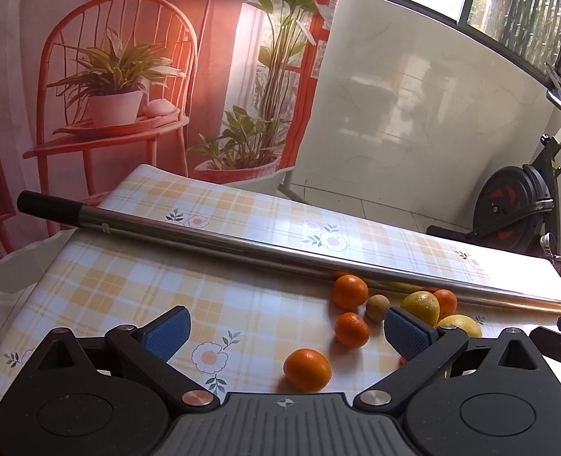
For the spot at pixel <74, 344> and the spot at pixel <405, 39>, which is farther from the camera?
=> The spot at pixel <405, 39> sits farther back.
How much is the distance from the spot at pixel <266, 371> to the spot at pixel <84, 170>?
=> 691mm
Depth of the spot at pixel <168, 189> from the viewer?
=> It's about 431mm away.
